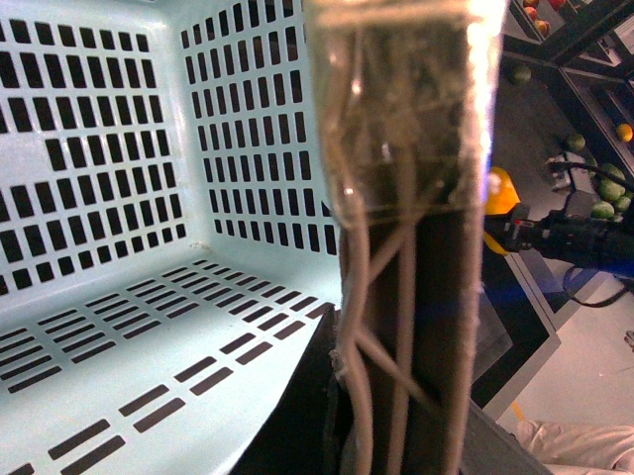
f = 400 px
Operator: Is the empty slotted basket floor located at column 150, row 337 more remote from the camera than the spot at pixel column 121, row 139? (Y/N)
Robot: N
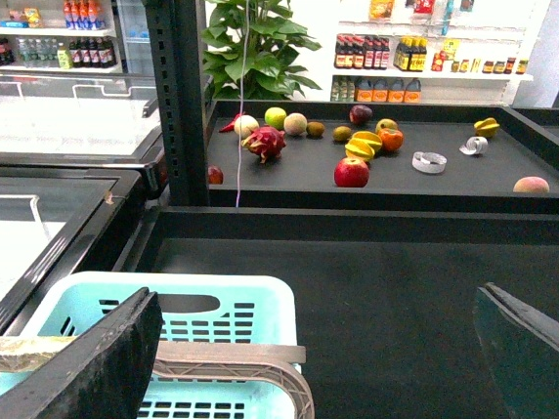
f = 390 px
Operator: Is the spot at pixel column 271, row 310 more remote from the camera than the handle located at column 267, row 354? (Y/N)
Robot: Y
